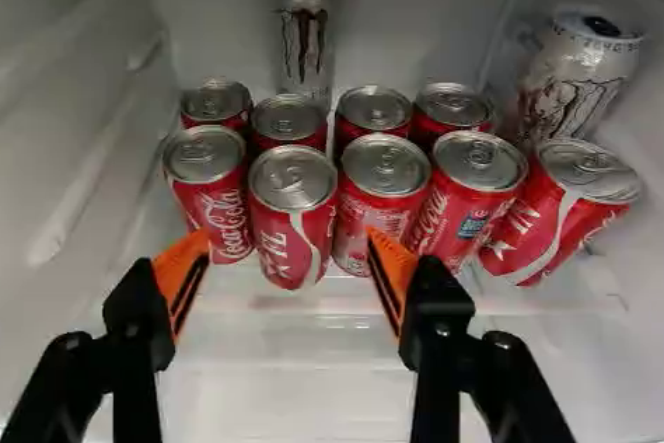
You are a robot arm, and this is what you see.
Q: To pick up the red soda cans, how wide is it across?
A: 5 cm.
